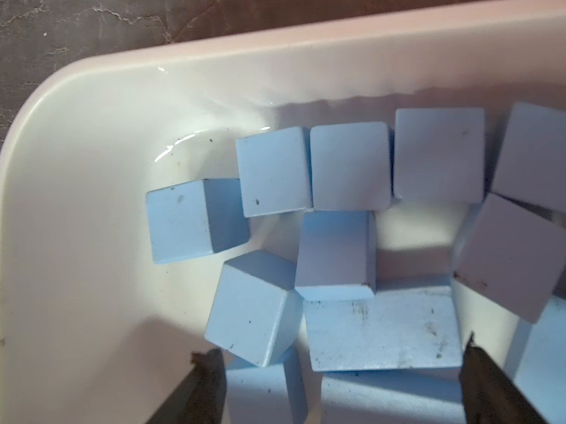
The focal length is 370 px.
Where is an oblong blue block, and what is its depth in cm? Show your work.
Pixel: (383, 328)
Opposite edges: (310, 345), (457, 320)
Size in pixels = √((457 - 310)² + (345 - 320)²) = 149 px
Physical size ≈ 5.9 cm
Distance from the camera = focal length × physical size / size in pixels = 370 × 5.9 / 149 = 14.7 cm
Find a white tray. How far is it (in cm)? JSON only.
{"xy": [332, 43], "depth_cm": 10.3}
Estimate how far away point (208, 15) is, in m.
0.19
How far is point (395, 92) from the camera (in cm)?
13.5
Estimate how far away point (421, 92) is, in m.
0.13
